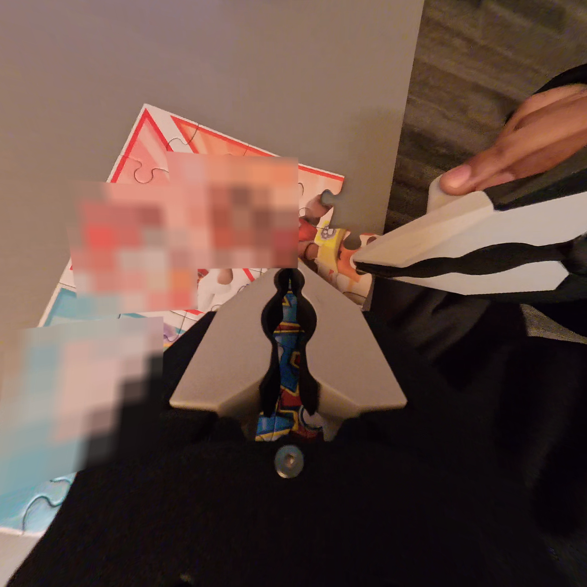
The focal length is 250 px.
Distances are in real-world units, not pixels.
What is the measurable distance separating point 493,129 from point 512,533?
1.601m

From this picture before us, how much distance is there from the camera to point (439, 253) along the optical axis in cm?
11.9

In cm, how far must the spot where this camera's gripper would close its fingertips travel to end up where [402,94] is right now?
16.6

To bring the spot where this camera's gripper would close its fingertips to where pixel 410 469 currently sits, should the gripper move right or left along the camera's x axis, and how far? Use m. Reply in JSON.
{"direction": "right", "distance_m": 0.023}

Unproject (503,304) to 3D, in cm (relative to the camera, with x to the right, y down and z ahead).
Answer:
(21.8, 1.1, 25.6)

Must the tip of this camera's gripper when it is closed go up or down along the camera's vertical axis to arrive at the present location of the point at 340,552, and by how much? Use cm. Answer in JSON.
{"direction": "down", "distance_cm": 5.6}

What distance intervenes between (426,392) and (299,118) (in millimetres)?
183

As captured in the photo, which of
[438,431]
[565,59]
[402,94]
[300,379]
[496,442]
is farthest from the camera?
[565,59]

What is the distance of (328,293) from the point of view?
0.356 ft

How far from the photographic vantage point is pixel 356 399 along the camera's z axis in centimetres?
6.6

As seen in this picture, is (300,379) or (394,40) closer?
(300,379)

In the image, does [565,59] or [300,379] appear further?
[565,59]

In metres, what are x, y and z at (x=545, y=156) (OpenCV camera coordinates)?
(0.106, -0.057, 0.103)

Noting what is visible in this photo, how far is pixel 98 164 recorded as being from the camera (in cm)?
14.3

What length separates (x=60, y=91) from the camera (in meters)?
0.144

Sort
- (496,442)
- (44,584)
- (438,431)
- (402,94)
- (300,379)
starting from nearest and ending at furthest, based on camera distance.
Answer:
(44,584)
(438,431)
(300,379)
(496,442)
(402,94)

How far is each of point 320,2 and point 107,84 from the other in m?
0.166

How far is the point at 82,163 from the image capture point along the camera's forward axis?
0.141 m

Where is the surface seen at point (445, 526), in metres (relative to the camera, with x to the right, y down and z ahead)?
(0.026, 0.040, 0.042)

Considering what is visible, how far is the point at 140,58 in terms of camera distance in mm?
155

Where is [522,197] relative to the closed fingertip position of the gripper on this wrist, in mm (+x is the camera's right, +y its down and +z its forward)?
(87, -22, -59)

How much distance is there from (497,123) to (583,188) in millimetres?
1531

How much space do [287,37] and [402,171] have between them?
100.7 centimetres

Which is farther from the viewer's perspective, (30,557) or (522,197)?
(522,197)

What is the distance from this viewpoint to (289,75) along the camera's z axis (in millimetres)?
173

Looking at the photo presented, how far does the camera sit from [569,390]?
0.547ft

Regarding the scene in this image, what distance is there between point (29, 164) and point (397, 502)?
0.715ft
